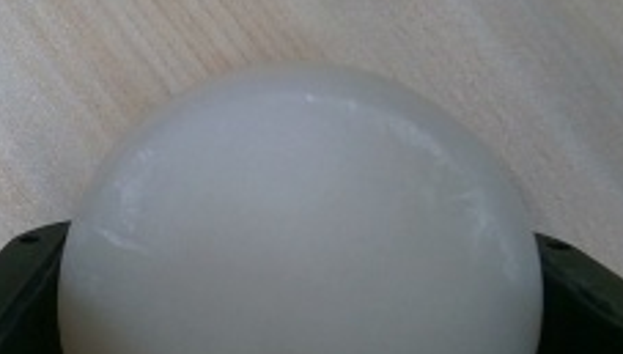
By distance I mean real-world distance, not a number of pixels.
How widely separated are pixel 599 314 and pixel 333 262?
0.103 ft

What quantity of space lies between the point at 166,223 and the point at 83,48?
0.049 meters

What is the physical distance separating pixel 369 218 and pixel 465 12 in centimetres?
5.5

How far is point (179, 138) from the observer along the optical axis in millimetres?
74

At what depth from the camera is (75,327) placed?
0.073m

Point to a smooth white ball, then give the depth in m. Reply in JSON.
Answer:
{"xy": [303, 297], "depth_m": 0.072}

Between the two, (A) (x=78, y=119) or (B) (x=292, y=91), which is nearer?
(B) (x=292, y=91)

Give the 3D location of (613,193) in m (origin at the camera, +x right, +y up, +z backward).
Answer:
(0.054, -0.003, -0.117)

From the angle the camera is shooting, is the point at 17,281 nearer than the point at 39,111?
Yes

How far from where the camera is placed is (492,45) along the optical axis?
113mm

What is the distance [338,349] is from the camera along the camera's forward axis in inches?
2.86

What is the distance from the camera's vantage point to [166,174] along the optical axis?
72mm

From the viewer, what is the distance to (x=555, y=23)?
0.114 m

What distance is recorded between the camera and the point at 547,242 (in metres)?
0.104

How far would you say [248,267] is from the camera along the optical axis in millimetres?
71

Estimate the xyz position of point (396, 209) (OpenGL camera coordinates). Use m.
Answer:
(0.010, -0.004, -0.074)

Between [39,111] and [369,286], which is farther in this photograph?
[39,111]

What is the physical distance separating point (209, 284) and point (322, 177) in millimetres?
19
